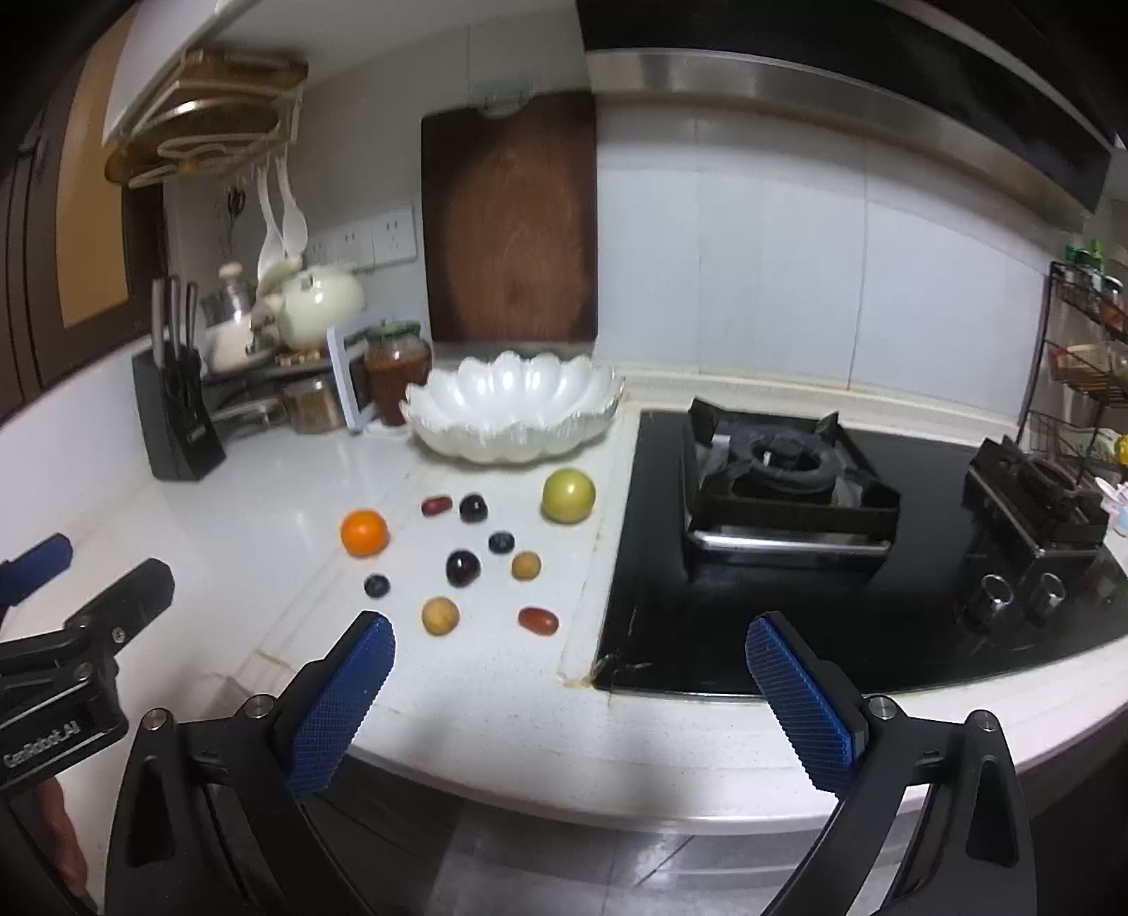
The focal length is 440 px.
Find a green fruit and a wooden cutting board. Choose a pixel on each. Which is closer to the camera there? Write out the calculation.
Green fruit: at (569, 491), depth ≈ 37.7 cm
Wooden cutting board: at (507, 186), depth ≈ 50.5 cm
Compare the depths: 37.7 < 50.5
Closer to the camera: green fruit
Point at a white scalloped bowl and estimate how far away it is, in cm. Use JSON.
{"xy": [511, 409], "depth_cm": 62.6}
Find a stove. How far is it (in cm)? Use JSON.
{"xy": [918, 561], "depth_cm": 30.7}
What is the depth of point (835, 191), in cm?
42.5
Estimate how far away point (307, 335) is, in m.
0.55
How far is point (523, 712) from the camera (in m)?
0.24
